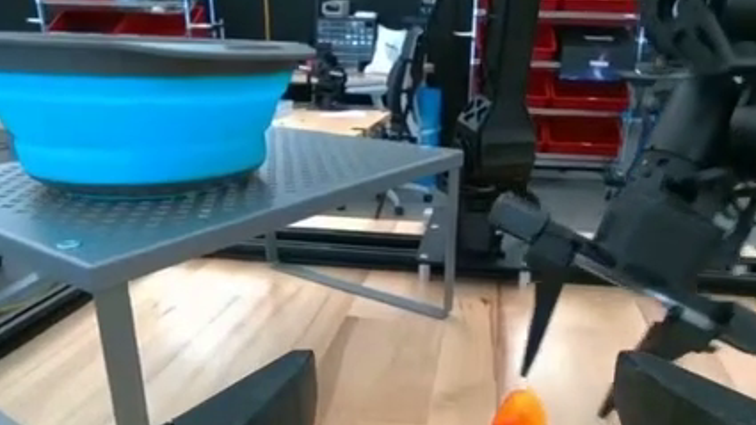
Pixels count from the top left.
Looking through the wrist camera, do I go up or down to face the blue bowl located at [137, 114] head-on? up
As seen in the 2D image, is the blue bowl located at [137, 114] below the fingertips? no
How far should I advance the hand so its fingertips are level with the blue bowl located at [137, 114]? approx. 193 mm
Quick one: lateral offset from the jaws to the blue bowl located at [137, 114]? left: 147 mm
